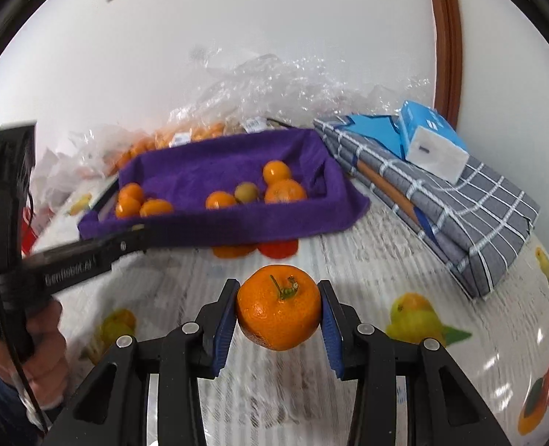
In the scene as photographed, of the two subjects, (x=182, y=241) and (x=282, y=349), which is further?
(x=182, y=241)

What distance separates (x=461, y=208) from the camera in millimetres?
185

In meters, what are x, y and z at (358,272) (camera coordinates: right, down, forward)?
(0.070, 0.041, 0.176)

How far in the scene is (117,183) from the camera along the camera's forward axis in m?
0.304

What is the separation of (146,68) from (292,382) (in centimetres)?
64.4

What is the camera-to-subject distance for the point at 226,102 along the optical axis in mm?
433

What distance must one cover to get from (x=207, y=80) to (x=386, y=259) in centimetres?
50.3

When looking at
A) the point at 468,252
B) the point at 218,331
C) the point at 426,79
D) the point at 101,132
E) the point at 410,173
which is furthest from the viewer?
the point at 426,79

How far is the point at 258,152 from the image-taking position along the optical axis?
354 mm

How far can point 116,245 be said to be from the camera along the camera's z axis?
0.419ft

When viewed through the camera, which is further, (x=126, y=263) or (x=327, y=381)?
(x=126, y=263)

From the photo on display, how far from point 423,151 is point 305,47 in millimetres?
359

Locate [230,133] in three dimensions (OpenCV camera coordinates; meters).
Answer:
(-0.083, -0.170, 0.402)

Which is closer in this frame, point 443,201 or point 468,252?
point 468,252

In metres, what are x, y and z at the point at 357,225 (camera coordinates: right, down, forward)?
(0.083, 0.002, 0.218)

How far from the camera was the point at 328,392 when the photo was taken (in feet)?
0.348

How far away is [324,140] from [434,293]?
0.261 m

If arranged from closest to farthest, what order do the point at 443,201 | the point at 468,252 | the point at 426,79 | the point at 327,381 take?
the point at 327,381 < the point at 468,252 < the point at 443,201 < the point at 426,79

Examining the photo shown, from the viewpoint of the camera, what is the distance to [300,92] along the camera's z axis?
16.63 inches

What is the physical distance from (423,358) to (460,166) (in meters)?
0.283

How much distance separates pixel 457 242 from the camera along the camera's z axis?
0.144 m

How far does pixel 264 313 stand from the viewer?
0.092 meters

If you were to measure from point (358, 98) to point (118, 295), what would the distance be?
1.776 ft
